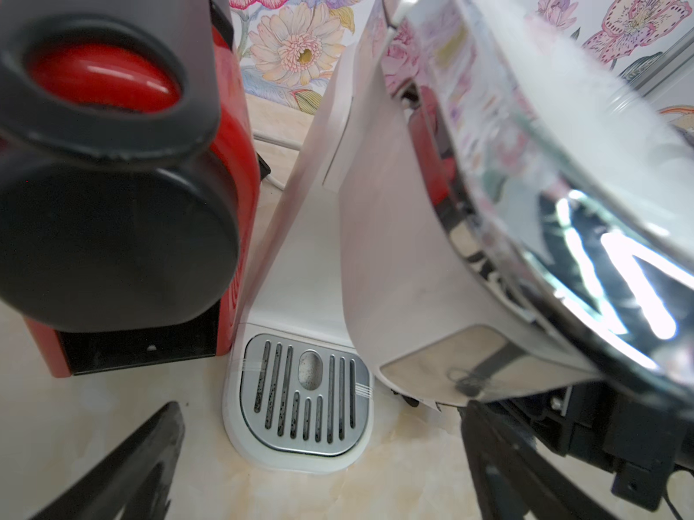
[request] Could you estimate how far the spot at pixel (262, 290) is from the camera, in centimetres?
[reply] Maybe 20.6cm.
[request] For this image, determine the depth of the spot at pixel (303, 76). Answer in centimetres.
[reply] The spot at pixel (303, 76) sits about 45.7cm away.
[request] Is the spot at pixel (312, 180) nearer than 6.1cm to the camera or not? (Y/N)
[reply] N
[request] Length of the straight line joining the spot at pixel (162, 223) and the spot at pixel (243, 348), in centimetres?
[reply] Close to 15.8cm.
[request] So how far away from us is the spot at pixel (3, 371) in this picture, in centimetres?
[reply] It's roughly 15.9cm from the lens.
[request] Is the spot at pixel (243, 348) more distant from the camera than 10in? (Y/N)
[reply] N
